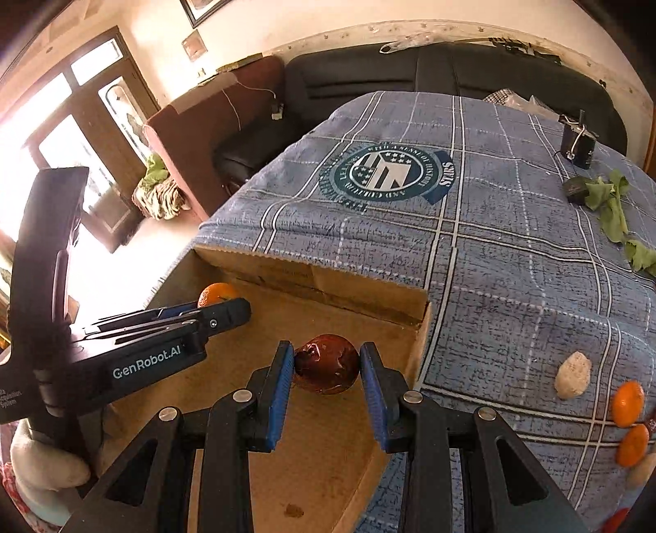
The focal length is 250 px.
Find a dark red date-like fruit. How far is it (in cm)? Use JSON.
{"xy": [326, 363], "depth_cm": 11.3}
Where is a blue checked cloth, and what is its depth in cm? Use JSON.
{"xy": [513, 254], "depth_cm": 15.8}
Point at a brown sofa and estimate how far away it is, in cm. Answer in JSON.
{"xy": [192, 135], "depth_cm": 102.5}
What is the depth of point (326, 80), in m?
1.011
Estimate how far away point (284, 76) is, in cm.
113.5
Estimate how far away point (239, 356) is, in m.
0.169
